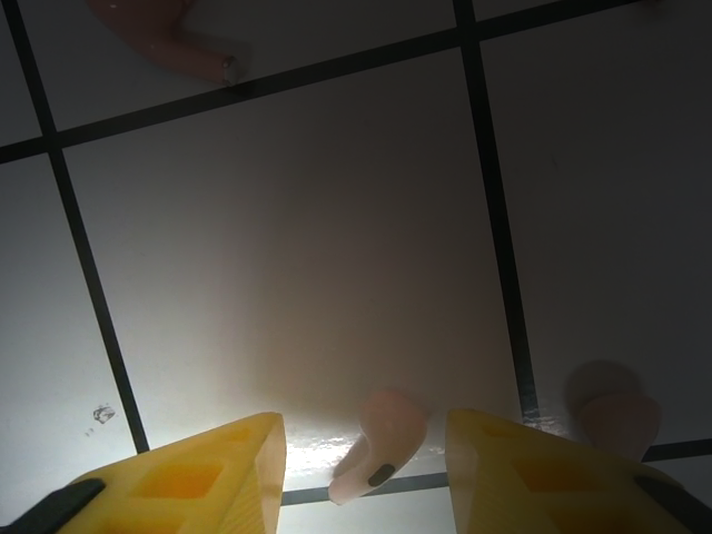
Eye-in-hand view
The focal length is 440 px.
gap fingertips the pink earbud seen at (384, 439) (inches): 0.4
